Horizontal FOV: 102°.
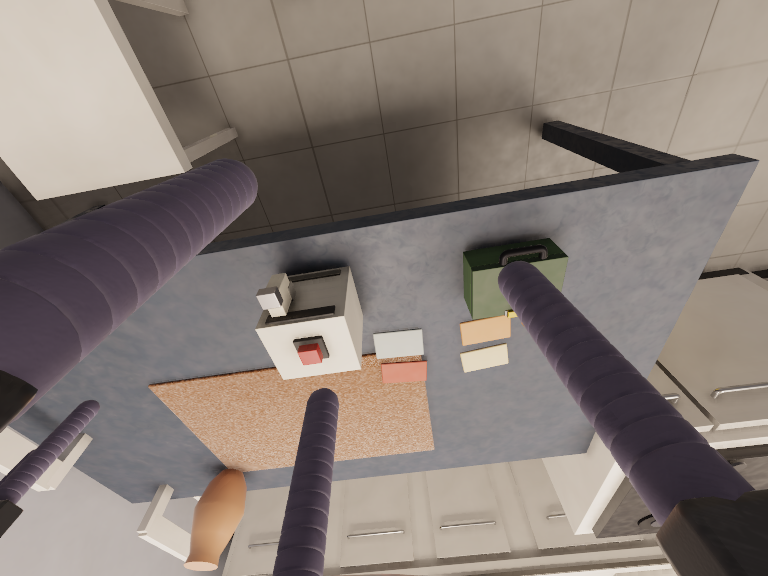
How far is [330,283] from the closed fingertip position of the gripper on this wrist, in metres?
0.569

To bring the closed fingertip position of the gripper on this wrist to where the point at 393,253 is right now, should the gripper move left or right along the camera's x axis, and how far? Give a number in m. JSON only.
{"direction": "right", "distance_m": 0.032}

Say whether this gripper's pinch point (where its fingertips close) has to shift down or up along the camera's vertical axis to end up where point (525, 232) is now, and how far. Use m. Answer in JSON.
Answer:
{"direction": "up", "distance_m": 0.131}

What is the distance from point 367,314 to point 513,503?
2014 millimetres

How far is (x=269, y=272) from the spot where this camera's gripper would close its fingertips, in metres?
0.674

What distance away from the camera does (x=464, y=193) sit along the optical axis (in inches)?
56.44

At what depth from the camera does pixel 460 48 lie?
1122 mm

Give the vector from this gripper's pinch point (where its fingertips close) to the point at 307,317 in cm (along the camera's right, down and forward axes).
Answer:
(-14.0, 5.4, 46.8)

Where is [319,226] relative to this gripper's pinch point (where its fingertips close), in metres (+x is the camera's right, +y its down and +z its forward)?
(-0.144, -0.150, 0.599)

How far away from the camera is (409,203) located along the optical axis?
1453 millimetres

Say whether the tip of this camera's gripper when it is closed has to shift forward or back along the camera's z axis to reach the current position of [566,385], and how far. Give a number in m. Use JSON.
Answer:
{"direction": "back", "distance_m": 0.053}

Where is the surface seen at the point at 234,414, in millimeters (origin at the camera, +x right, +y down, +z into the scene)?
(-515, 435, 1073)

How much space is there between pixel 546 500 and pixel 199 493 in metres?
2.037

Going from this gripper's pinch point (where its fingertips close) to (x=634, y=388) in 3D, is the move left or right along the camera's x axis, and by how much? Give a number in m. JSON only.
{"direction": "right", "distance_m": 0.067}

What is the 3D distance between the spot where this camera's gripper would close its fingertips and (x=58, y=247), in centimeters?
10.4

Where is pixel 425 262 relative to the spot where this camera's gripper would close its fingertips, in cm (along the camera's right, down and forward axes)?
(11.0, -6.5, 61.4)

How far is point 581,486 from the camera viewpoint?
1.430m

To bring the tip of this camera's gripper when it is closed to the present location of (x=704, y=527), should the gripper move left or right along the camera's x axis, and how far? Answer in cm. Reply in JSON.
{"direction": "right", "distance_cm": 6.1}

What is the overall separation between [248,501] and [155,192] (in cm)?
292.6

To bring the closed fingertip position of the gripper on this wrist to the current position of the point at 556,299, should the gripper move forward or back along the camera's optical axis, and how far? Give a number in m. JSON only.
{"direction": "back", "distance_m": 0.038}
